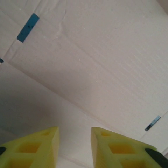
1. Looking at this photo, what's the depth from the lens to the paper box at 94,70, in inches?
4.0
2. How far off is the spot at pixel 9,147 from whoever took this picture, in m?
0.061
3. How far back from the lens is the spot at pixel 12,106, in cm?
8.9
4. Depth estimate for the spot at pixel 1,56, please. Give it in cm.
8.0
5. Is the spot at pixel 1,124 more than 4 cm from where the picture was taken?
Yes
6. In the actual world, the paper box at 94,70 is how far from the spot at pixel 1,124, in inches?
3.0
